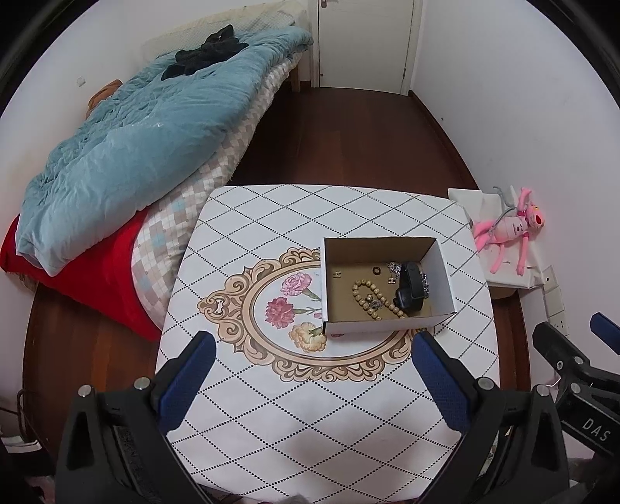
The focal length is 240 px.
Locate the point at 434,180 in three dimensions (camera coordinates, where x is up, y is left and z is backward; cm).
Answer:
(45.1, -66.2, -111.1)

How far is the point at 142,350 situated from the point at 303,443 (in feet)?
2.599

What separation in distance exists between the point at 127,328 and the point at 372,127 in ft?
5.751

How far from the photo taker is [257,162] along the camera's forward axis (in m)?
1.161

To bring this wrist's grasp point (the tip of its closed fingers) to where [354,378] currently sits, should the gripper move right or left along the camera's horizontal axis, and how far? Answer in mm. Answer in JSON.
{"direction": "right", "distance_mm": 56}

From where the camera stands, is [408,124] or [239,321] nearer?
[239,321]

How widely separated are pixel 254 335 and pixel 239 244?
16.0 centimetres

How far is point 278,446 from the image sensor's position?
24.0 cm

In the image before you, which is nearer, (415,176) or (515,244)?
(515,244)

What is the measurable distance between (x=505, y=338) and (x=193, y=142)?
118.4 centimetres

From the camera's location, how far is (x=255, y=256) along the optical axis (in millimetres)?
380

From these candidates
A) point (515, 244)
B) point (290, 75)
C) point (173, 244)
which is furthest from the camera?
point (290, 75)

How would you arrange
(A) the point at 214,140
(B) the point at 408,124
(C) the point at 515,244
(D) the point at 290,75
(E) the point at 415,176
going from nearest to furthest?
(A) the point at 214,140, (C) the point at 515,244, (E) the point at 415,176, (B) the point at 408,124, (D) the point at 290,75

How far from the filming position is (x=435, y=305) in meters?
0.314

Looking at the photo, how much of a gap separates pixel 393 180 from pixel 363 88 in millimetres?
1333

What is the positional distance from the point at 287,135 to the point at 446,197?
38.40 inches

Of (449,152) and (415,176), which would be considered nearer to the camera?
(415,176)

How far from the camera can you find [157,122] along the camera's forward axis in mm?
367

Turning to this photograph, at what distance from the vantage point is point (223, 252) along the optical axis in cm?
38.5

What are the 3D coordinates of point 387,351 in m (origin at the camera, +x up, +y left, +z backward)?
(-0.123, -0.105, -0.303)

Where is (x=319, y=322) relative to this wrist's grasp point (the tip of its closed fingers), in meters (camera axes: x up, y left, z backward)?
(-0.048, -0.011, -0.196)

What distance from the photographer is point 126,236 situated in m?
0.340

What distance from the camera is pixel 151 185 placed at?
0.354 metres

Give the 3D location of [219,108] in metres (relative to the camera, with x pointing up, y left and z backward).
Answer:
(0.376, 0.226, -0.457)

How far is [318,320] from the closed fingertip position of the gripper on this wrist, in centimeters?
20.3

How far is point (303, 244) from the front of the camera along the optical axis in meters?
0.390

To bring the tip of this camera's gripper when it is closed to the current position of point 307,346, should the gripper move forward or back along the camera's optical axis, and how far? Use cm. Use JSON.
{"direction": "forward", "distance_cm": 17.9}
